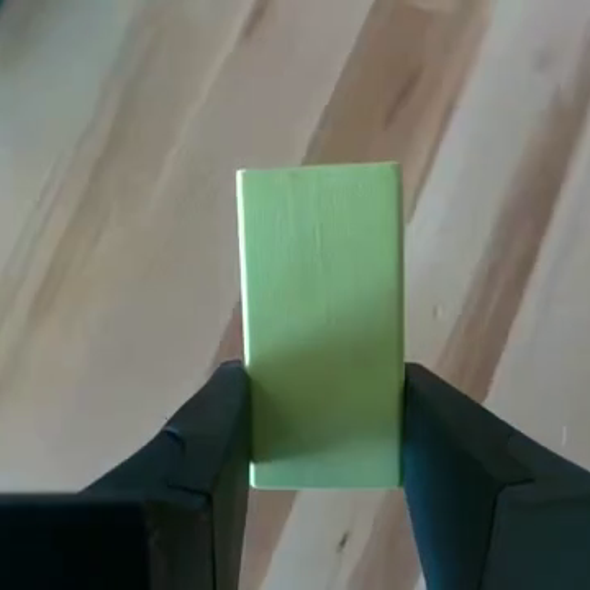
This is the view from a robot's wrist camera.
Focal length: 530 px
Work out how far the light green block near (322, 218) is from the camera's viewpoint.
roughly 93 mm

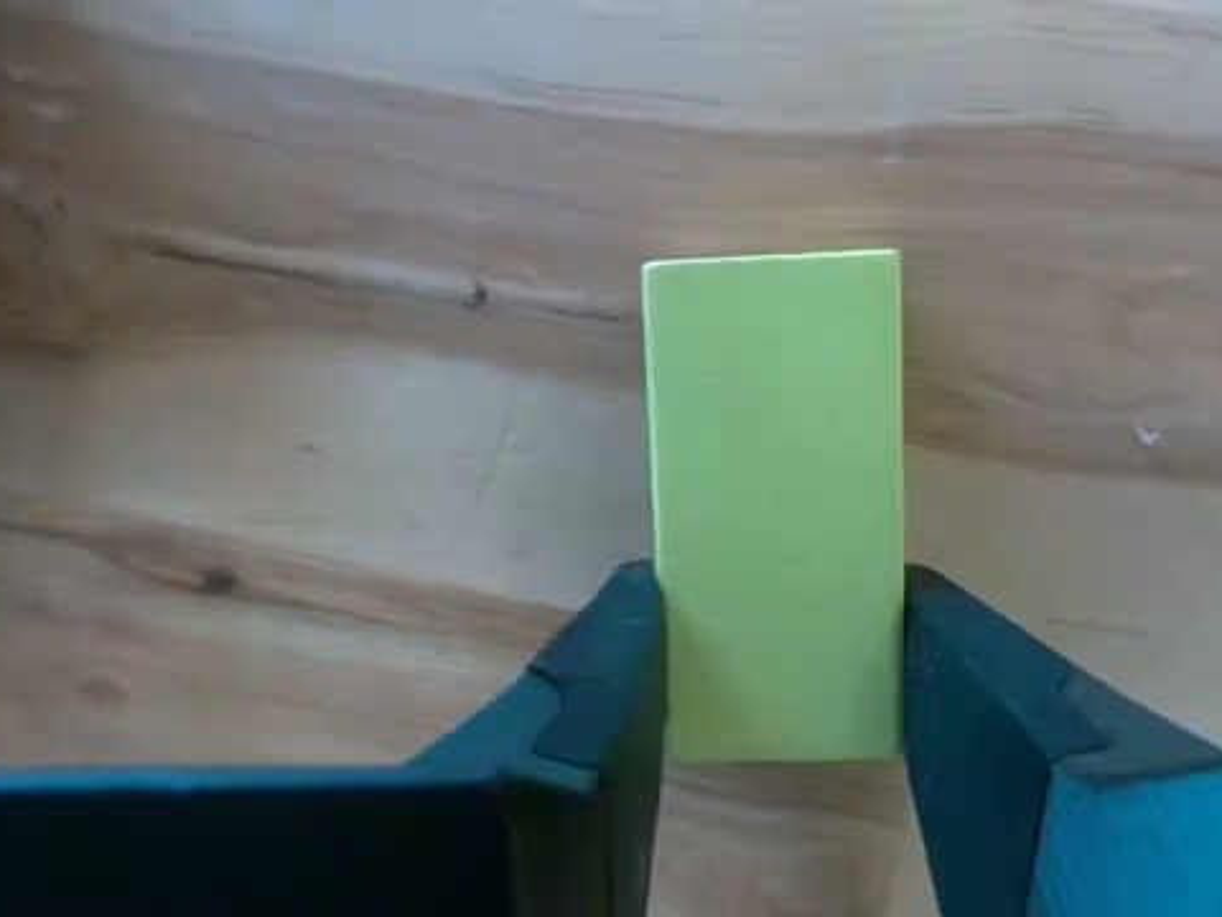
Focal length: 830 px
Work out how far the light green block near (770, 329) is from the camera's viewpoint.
roughly 91 mm

